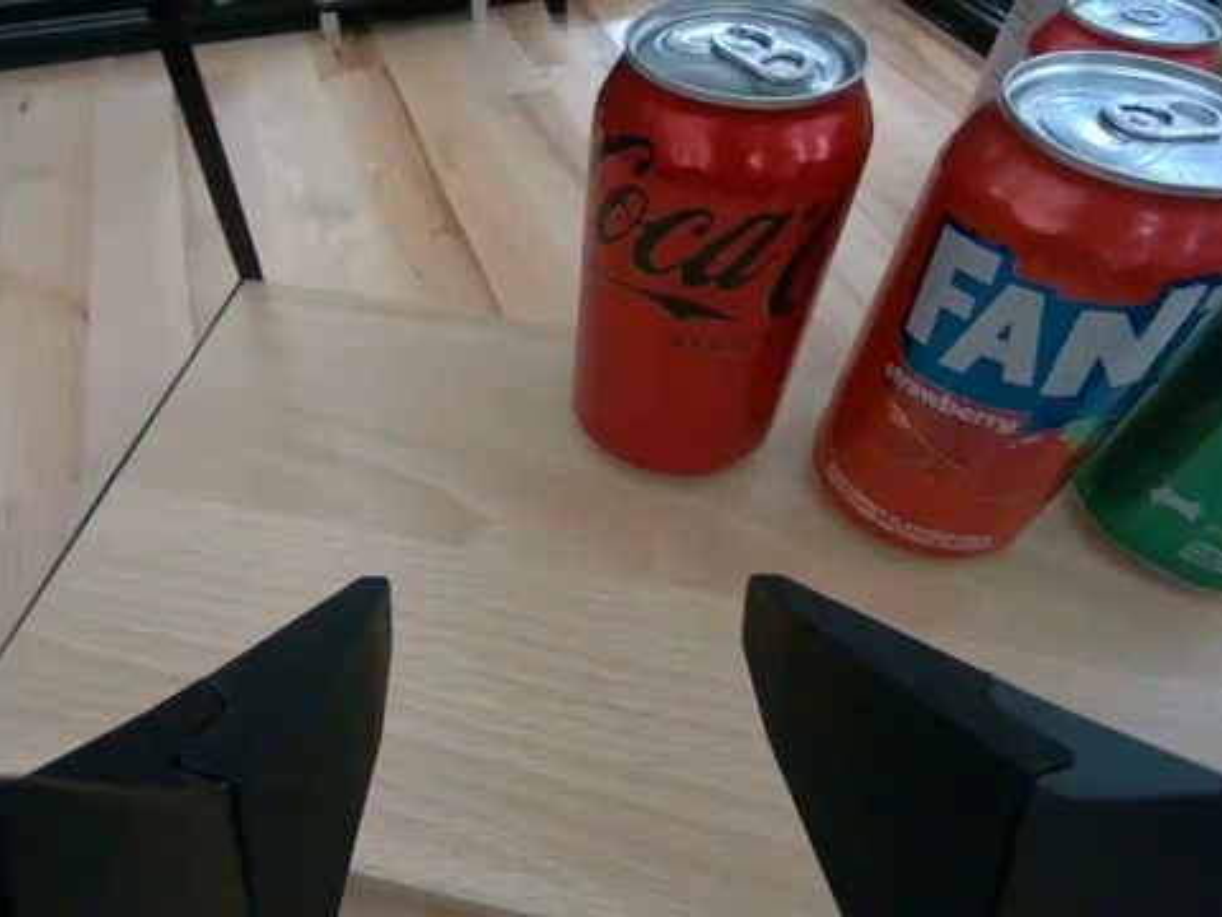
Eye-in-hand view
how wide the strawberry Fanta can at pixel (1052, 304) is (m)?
The strawberry Fanta can at pixel (1052, 304): about 0.07 m.
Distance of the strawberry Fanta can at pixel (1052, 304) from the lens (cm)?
Roughly 17 cm.
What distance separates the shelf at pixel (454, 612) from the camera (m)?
0.23 m or so.
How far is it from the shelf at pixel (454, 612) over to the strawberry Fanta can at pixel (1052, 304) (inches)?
Estimated: 6 in.
